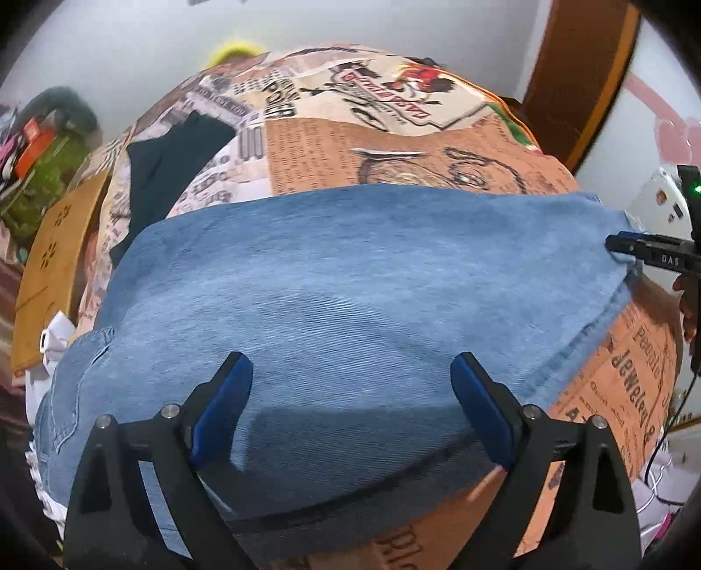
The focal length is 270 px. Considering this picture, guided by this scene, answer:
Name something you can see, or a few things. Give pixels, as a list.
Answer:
- dark garment (175, 166)
- wooden board (57, 263)

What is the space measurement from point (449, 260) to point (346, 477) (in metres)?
0.148

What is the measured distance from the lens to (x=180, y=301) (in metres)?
0.147

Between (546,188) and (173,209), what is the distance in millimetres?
451

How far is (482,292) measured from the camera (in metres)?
0.158

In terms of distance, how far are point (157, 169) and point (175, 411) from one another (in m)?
0.464

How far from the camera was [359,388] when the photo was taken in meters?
0.112

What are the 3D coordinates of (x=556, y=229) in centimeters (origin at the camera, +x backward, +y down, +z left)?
(-21.3, -5.4, -21.0)

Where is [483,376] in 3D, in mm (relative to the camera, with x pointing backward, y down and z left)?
(-85, 34, -48)

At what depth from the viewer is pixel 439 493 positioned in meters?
0.092

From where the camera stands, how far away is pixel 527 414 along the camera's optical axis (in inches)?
2.45

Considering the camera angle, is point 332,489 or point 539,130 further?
point 539,130

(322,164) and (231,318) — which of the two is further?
(322,164)

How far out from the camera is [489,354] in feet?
0.409

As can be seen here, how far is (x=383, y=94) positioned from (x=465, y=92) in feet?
0.577

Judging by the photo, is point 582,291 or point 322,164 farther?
point 322,164

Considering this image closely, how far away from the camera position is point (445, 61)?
1.272 metres

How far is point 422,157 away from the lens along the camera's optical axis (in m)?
0.341
